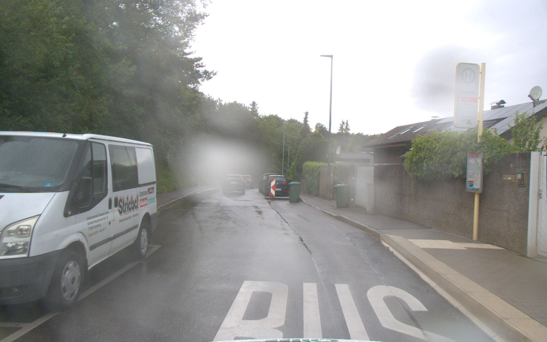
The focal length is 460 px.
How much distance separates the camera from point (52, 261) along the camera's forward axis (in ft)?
15.4

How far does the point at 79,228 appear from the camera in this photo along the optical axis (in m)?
5.21

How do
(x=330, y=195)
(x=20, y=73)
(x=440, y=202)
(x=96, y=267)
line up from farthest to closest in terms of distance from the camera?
(x=330, y=195), (x=440, y=202), (x=20, y=73), (x=96, y=267)

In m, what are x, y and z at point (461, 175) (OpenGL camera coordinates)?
(4.33, -0.16, -10.85)

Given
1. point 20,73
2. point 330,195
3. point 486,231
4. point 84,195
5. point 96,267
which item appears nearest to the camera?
point 84,195

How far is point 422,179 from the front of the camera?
42.3 ft

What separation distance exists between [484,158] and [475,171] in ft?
1.28

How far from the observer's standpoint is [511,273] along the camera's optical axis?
21.3ft

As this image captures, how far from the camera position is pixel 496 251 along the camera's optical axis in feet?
27.9

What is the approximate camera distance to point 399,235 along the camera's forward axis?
33.9ft

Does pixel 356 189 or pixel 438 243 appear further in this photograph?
pixel 356 189

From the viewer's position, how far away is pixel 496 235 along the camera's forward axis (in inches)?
374

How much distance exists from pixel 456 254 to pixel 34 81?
32.4ft

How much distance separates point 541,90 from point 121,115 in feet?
77.0

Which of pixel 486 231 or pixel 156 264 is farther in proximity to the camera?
pixel 486 231

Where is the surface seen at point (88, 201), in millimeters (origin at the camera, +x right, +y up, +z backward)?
(-2210, -371, -5354)

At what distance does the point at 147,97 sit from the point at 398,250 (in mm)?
16341

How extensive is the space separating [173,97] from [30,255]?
20078 millimetres

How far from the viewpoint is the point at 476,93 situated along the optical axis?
986cm

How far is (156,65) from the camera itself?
79.1 ft

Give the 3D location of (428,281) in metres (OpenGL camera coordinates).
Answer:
(2.17, -1.56, -6.62)

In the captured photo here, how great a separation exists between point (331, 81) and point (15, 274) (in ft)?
76.1

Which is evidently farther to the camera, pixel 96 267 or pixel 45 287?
pixel 96 267
